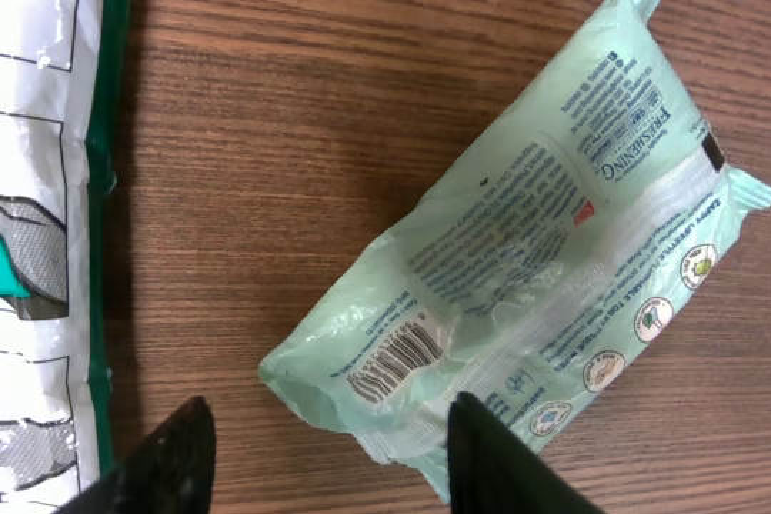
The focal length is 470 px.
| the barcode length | 2.3 centimeters |
